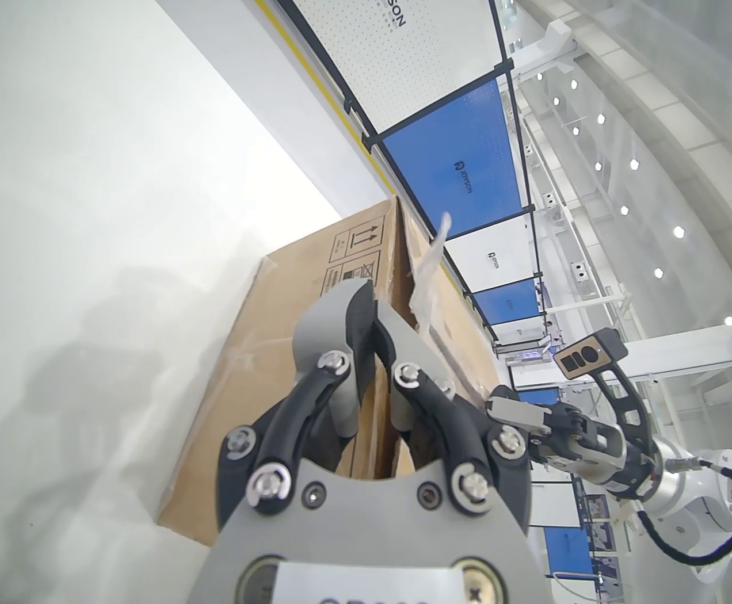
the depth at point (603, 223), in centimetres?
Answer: ~641.2 centimetres.
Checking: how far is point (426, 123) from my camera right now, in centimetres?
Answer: ~215.6 centimetres.
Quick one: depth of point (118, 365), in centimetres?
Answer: ~17.5 centimetres.
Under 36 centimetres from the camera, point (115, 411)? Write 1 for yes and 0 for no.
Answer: 1
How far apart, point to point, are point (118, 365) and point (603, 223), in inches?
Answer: ~350.9 inches.
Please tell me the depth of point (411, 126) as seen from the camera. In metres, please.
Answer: ~2.184 metres.
